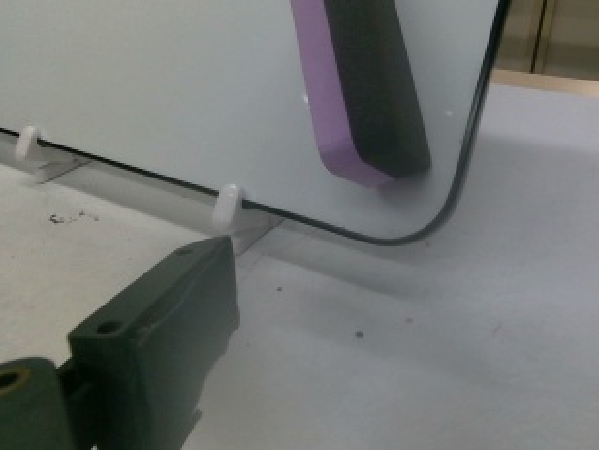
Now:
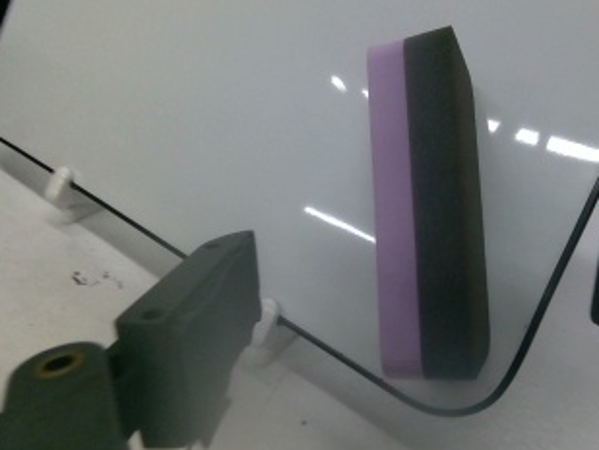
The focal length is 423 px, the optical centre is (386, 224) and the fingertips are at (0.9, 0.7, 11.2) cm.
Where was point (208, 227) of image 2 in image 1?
[171, 147]
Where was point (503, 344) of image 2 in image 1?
[442, 154]
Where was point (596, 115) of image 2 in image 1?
out of view
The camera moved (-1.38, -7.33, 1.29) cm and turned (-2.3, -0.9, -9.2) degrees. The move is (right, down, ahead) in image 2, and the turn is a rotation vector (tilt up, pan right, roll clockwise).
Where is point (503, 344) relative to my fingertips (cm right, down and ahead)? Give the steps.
Match in image 1: (442, 154)
Lens distortion: small
Corrected for the turn = (442, 154) rotated by (2.3, 0.9, 9.2) degrees = (461, 147)
Parallax in y = 147 − 344 = -197 px
Pixels from centre = 147 − 224 = -77 px
Depth = (focal length × move down − pixels from centre × move ahead) / parallax = (423 × (-7.33) − (-77) × 1.29) / (-197) = (-3100.59 − (-99.33)) / (-197) = -3001.26 / (-197) = 15.2 cm
Right of the camera = (x − centre x) × depth / focal length = (503 − 386) × 15.2 / 423 = 4.2 cm
Down from the camera = (y − centre y) × depth / focal length = (344 − 224) × 15.2 / 423 = 4.3 cm
From the fingertips = (right, down, depth) − fingertips = (4.2, 4.3, 15.2) − (0.9, 0.7, 11.2) = (3.3, 3.6, 4.0) cm
Between the fingers? no
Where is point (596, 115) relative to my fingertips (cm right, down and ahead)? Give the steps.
Match in image 1: out of view, so can't triangulate
Depth by eye ≈ 15.5 cm
Right of the camera = (x − centre x) × depth / focal length = (596 − 386) × 15.5 / 423 = 7.7 cm
Down from the camera = (y − centre y) × depth / focal length = (115 − 224) × 15.5 / 423 = -4.0 cm
From the fingertips = (right, down, depth) − fingertips = (7.7, -4.0, 15.5) − (0.9, 0.7, 11.2) = (6.8, -4.7, 4.3) cm
Between the fingers? no
